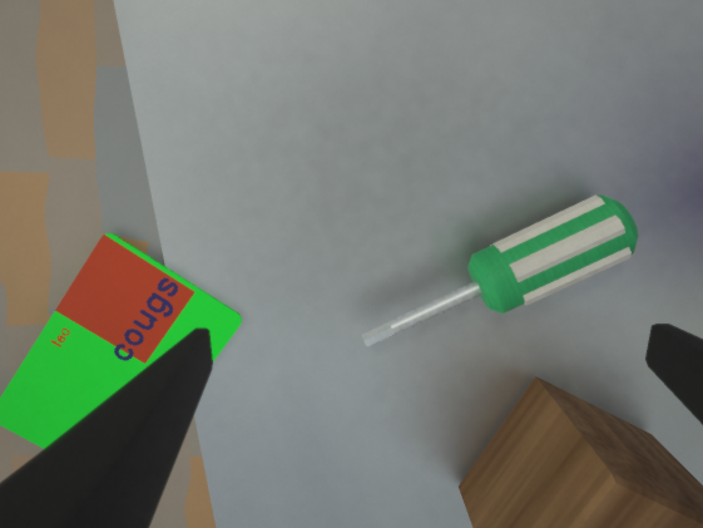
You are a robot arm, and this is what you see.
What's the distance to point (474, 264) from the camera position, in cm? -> Around 16.3 centimeters.
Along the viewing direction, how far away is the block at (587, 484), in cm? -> Around 14.7 centimeters.
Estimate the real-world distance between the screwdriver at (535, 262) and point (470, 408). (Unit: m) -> Around 0.068 meters.
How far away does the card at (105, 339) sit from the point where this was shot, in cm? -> Around 17.7 centimeters.
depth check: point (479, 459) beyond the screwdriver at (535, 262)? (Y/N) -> Y.
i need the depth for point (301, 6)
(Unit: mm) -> Around 149 millimeters.
